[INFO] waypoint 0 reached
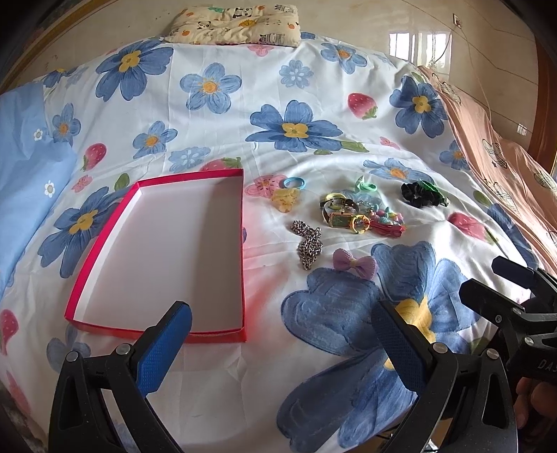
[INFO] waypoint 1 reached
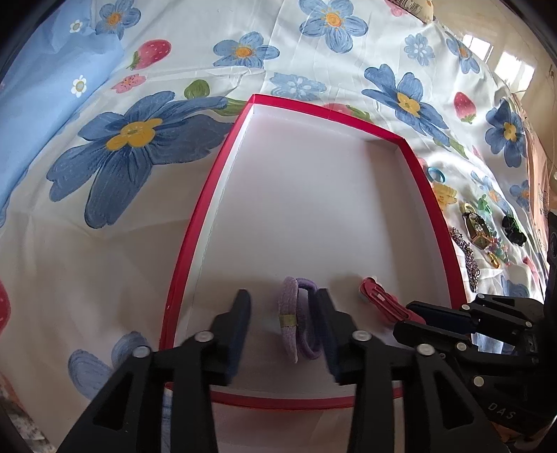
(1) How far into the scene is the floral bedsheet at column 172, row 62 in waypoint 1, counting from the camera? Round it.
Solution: 36 centimetres
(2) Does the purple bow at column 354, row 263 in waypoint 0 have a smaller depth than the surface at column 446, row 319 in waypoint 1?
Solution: No
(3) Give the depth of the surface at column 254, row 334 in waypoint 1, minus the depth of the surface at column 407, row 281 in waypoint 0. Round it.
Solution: -9 centimetres
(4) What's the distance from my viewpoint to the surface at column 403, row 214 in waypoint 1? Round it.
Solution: 19 centimetres
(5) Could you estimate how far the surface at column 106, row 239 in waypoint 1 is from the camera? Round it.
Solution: 14 centimetres
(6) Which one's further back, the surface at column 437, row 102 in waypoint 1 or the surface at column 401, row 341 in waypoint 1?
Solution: The surface at column 437, row 102 in waypoint 1
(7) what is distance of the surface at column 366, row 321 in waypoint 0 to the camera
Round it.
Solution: 18 centimetres
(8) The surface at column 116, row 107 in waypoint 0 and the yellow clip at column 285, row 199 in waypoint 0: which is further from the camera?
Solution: The surface at column 116, row 107 in waypoint 0
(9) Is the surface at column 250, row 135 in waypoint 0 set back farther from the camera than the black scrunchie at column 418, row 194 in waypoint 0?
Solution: Yes
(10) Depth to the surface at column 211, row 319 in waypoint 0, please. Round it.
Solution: 18 centimetres
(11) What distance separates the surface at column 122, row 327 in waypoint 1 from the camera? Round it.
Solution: 11 centimetres
